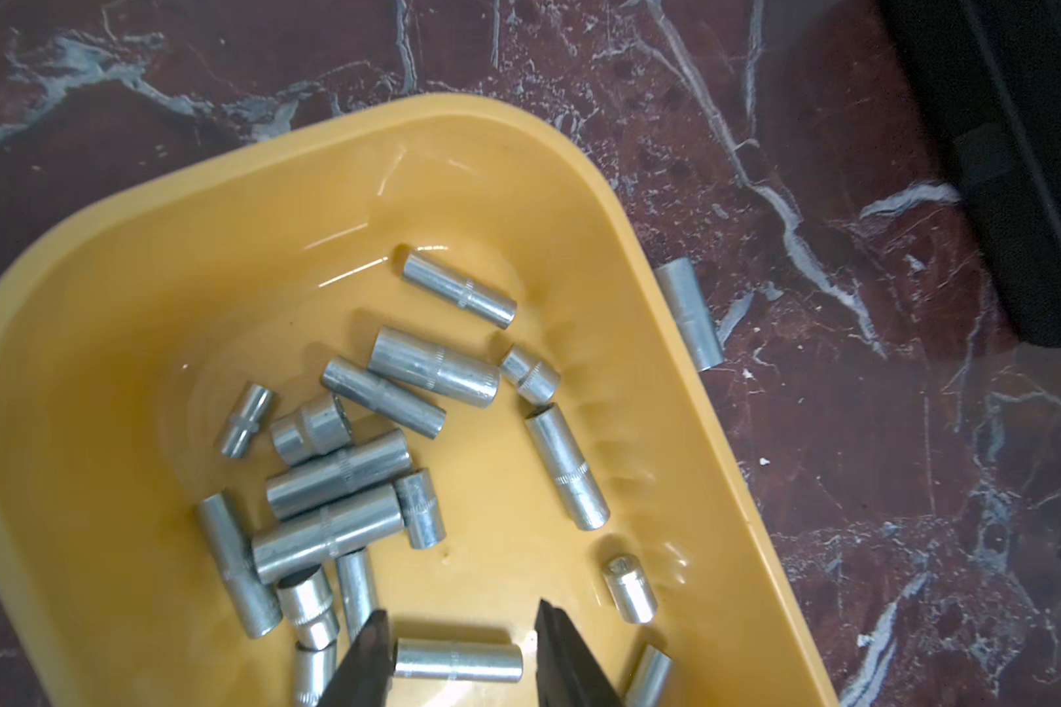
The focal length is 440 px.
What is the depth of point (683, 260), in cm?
18.9
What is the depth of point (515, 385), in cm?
17.5
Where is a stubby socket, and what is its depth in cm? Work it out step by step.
Location: (316, 430)
Edge pixels: (274, 447), (345, 415)
Apparent size = sqrt((345 - 274)**2 + (447 - 415)**2) = 78 px
Actual size ~ 2.5 cm
Distance from the camera = focal length * actual size / apparent size = 440 * 2.5 / 78 = 14.1 cm
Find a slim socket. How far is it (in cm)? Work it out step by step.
Location: (346, 471)
Edge pixels: (267, 502), (407, 447)
Apparent size = sqrt((407 - 267)**2 + (502 - 447)**2) = 150 px
Actual size ~ 4.8 cm
Distance from the camera = focal length * actual size / apparent size = 440 * 4.8 / 150 = 14.1 cm
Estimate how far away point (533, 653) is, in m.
0.174
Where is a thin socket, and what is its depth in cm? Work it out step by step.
Location: (547, 424)
Edge pixels: (538, 408), (597, 528)
Apparent size = sqrt((597 - 538)**2 + (528 - 408)**2) = 134 px
Actual size ~ 5.0 cm
Distance from the camera = focal length * actual size / apparent size = 440 * 5.0 / 134 = 16.4 cm
